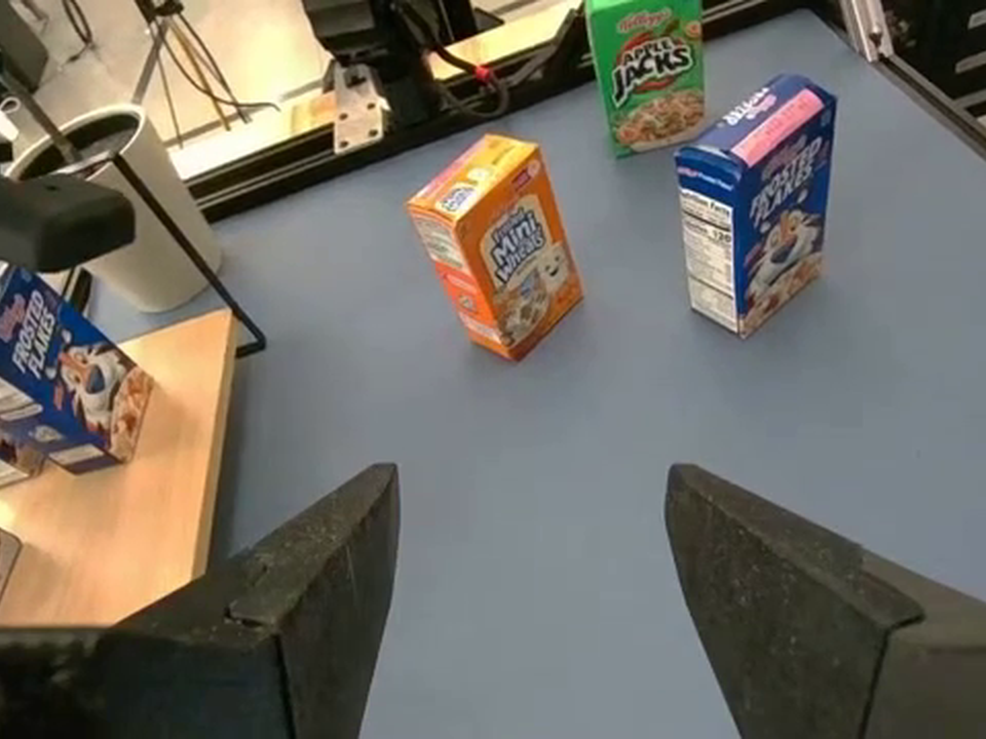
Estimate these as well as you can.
The forward offset of the blue box at (x=759, y=163) from the gripper's fingertips along the tool axis is 9.1 inches.
The off-center distance of the blue box at (x=759, y=163) from the gripper centerline is 4.8 inches to the right.
The forward offset of the orange cereal box at (x=483, y=212) from the gripper's fingertips along the tool axis is 10.7 inches.
The axial distance from the jaws to the green cereal box at (x=643, y=31) is 16.1 inches.
The arm's lateral step to align the jaws with the orange cereal box at (x=483, y=212) is 0.2 inches to the left.
To line the gripper up with the blue box at (x=759, y=163) in its own frame, it must move 1.7 inches up.
